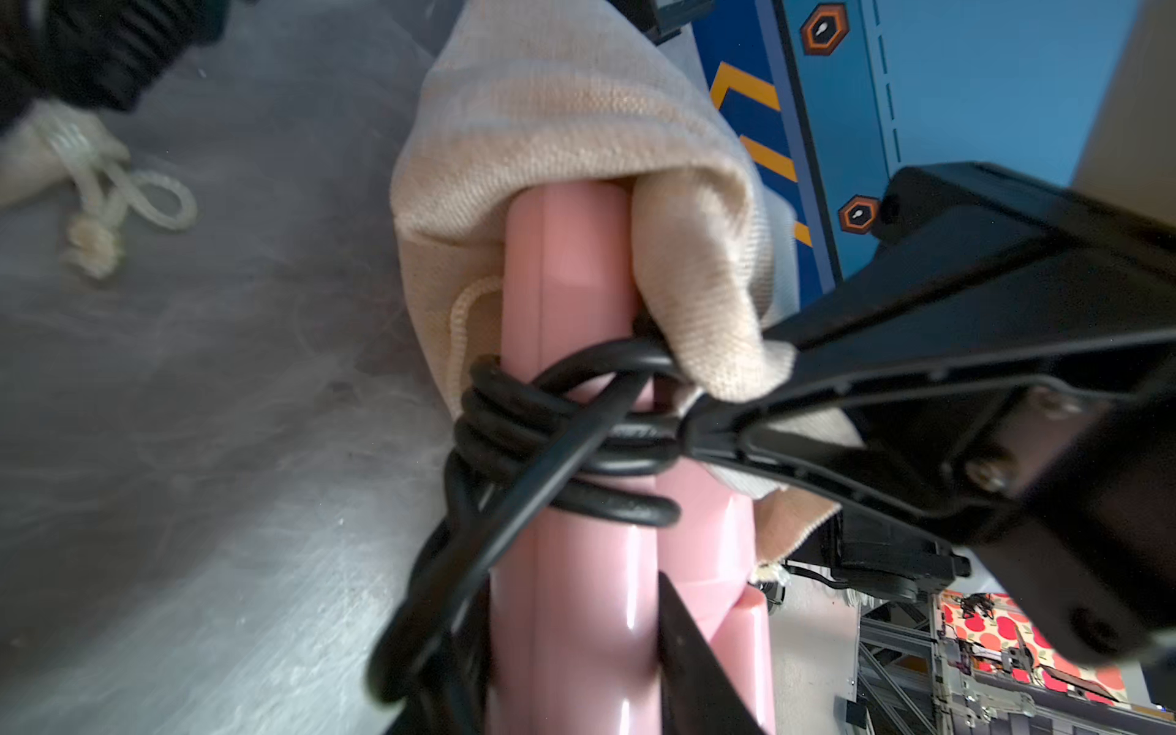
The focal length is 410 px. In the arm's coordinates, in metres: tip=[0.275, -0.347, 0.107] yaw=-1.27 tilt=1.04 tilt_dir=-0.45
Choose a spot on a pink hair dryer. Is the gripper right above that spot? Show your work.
Pink hair dryer: pixel (622, 565)
Spot straight below the gripper: (392, 543)
Error right in the image ≈ -0.018 m (as if seen from straight overhead; perspective puts the point's pixel right of the landing spot)
Error up in the image ≈ 0.013 m (as if seen from straight overhead; perspective puts the point's pixel below the landing spot)
Image right, in the arm's axes = (cos(yaw), sin(yaw)) = (cos(-1.27), sin(-1.27)) = (0.296, -0.955)
Image up, in the arm's axes = (-sin(yaw), cos(yaw)) = (0.955, 0.296)
Move = error right * image right + error up * image up = -0.018 * (0.296, -0.955) + 0.013 * (0.955, 0.296) = (0.007, 0.021) m
Target = tip + move = (0.275, -0.347) + (0.007, 0.021) = (0.282, -0.326) m
Distance to move = sqrt(0.007^2 + 0.021^2) = 0.022 m
Lined up (within 0.02 m)? 0.022 >= 0.02, so no
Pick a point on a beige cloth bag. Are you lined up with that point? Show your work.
Beige cloth bag: pixel (553, 98)
Spot straight below the gripper: (392, 543)
Error right in the image ≈ -0.033 m (as if seen from straight overhead; perspective puts the point's pixel right of the landing spot)
Error up in the image ≈ 0.088 m
Image right, in the arm's axes = (cos(yaw), sin(yaw)) = (cos(-1.27), sin(-1.27)) = (0.296, -0.955)
Image up, in the arm's axes = (-sin(yaw), cos(yaw)) = (0.955, 0.296)
Move = error right * image right + error up * image up = -0.033 * (0.296, -0.955) + 0.088 * (0.955, 0.296) = (0.074, 0.058) m
Target = tip + move = (0.275, -0.347) + (0.074, 0.058) = (0.349, -0.289) m
Distance to move = sqrt(0.074^2 + 0.058^2) = 0.094 m
Lined up (within 0.02 m)? 0.094 >= 0.02, so no
